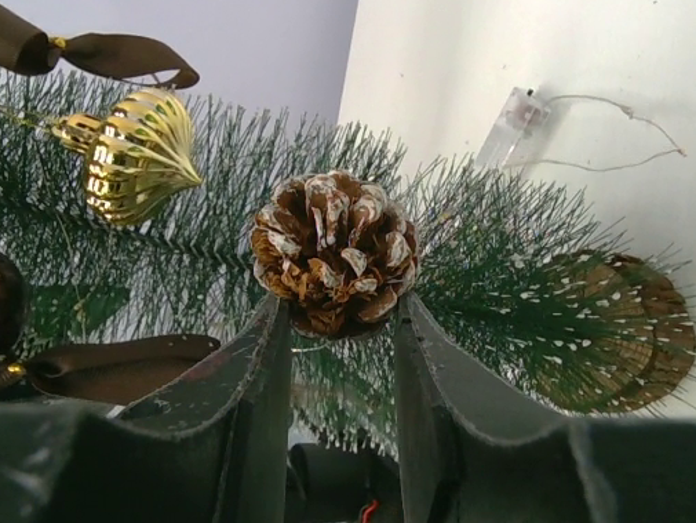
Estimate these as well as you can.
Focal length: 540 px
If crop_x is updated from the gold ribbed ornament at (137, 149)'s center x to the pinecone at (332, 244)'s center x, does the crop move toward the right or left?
right
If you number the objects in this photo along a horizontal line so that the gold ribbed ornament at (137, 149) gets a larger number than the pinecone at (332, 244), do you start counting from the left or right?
right
